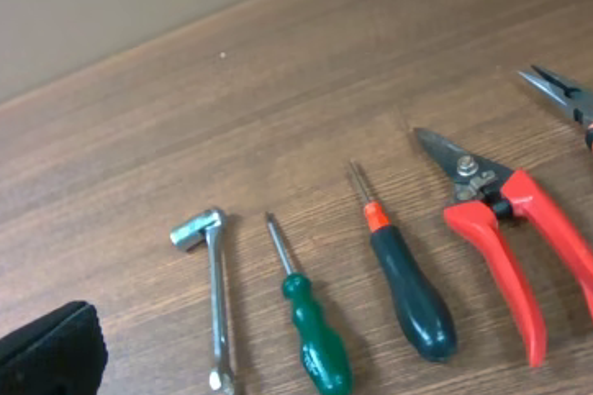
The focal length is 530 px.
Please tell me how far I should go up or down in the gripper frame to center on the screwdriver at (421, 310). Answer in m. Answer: 0.101 down
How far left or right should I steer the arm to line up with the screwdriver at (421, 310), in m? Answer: 0.027 to the right
